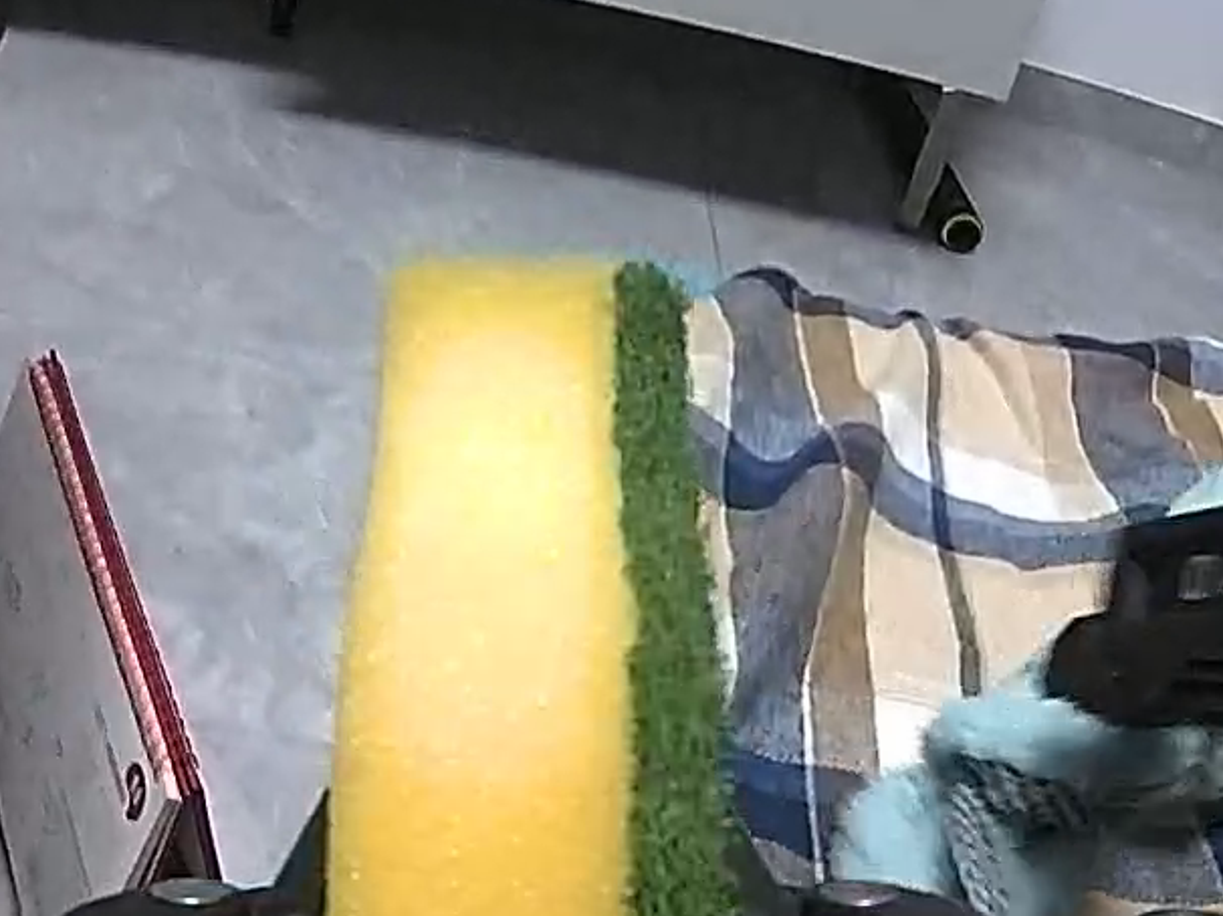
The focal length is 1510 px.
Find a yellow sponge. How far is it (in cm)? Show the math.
Pixel: (475, 892)
Edges: (335, 751), (628, 757)
Span in pixels = √((628 − 335)² + (757 − 751)²) = 293 px
Physical span ≈ 2.1 cm
Distance from the camera = focal length × physical span ÷ span in pixels = 1510 × 2.1 ÷ 293 = 10.8 cm
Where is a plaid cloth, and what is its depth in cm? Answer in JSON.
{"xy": [923, 493], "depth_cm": 33.4}
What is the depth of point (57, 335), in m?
0.99
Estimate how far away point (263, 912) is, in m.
0.11
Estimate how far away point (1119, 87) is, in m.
1.63
